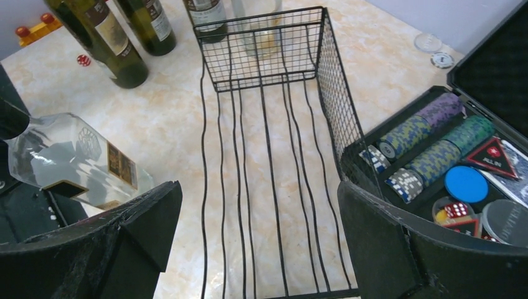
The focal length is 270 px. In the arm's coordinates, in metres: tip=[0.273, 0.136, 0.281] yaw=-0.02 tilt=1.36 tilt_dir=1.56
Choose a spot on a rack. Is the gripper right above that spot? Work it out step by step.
Rack: pixel (279, 113)
Going straight down, the gripper lands at: (271, 253)
Error right in the image: about 0.018 m
Error up in the image: about 0.238 m
Image right, in the arm's axes = (cos(yaw), sin(yaw)) = (cos(-0.02), sin(-0.02)) = (1.000, -0.020)
Image up, in the arm's axes = (-sin(yaw), cos(yaw)) = (0.020, 1.000)
Move = error right * image right + error up * image up = 0.018 * (1.000, -0.020) + 0.238 * (0.020, 1.000) = (0.023, 0.238) m
Target = tip + move = (0.273, 0.136) + (0.023, 0.238) = (0.296, 0.374) m
Distance to move = sqrt(0.023^2 + 0.238^2) = 0.239 m
Lined up (within 0.02 m)? 0.239 >= 0.02, so no
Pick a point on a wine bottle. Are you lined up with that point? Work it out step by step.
Wine bottle: pixel (86, 18)
Going straight down, the gripper lands at: (271, 253)
Error right in the image: about -0.273 m
Error up in the image: about 0.319 m
Image right, in the arm's axes = (cos(yaw), sin(yaw)) = (cos(-0.02), sin(-0.02)) = (1.000, -0.020)
Image up, in the arm's axes = (-sin(yaw), cos(yaw)) = (0.020, 1.000)
Move = error right * image right + error up * image up = -0.273 * (1.000, -0.020) + 0.319 * (0.020, 1.000) = (-0.267, 0.324) m
Target = tip + move = (0.273, 0.136) + (-0.267, 0.324) = (0.006, 0.460) m
Distance to move = sqrt((-0.267)^2 + 0.324^2) = 0.420 m
Lined up (within 0.02 m)? 0.420 >= 0.02, so no
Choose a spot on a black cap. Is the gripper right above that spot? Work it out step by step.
Black cap: pixel (14, 116)
Going straight down, the gripper lands at: (271, 253)
Error right in the image: about -0.216 m
Error up in the image: about 0.084 m
Image right, in the arm's axes = (cos(yaw), sin(yaw)) = (cos(-0.02), sin(-0.02)) = (1.000, -0.020)
Image up, in the arm's axes = (-sin(yaw), cos(yaw)) = (0.020, 1.000)
Move = error right * image right + error up * image up = -0.216 * (1.000, -0.020) + 0.084 * (0.020, 1.000) = (-0.214, 0.088) m
Target = tip + move = (0.273, 0.136) + (-0.214, 0.088) = (0.059, 0.224) m
Distance to move = sqrt((-0.214)^2 + 0.088^2) = 0.231 m
Lined up (within 0.02 m)? 0.231 >= 0.02, so no
